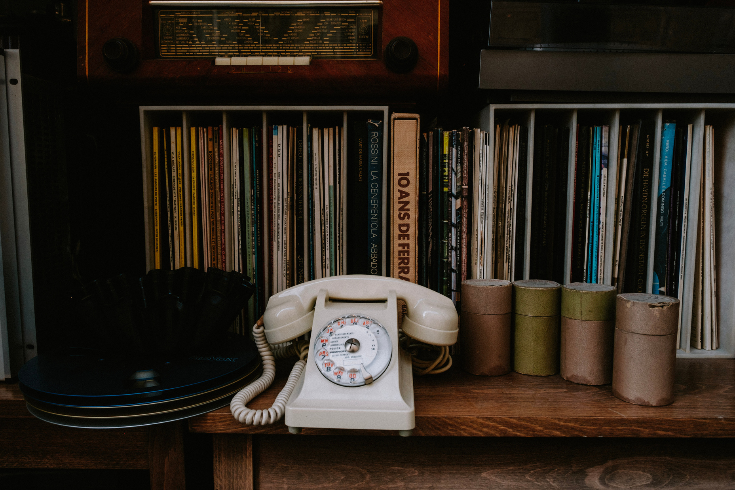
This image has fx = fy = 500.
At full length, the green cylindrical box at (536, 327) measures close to 12.3 centimeters.
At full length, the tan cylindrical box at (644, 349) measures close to 12.0 centimeters.
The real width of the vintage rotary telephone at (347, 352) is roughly 18.3 centimeters.
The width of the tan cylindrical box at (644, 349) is 6.7 centimeters.
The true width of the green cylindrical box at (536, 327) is 5.7 centimeters.
